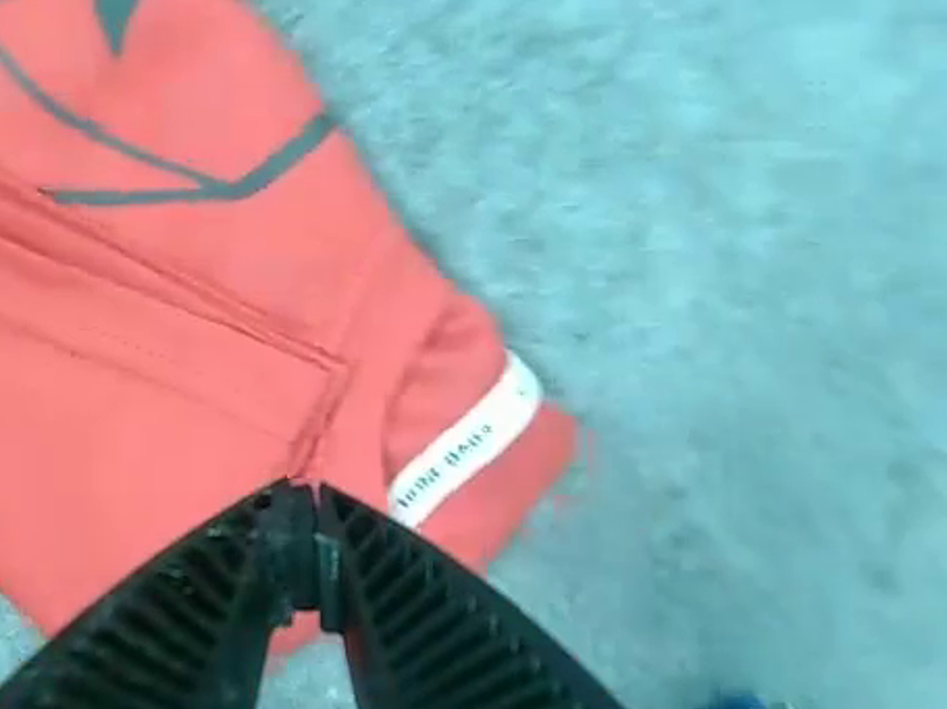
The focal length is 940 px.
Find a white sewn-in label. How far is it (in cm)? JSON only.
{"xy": [461, 445], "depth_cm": 20.9}
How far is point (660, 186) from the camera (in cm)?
22.0
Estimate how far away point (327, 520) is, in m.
0.125
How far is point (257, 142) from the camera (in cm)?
19.6
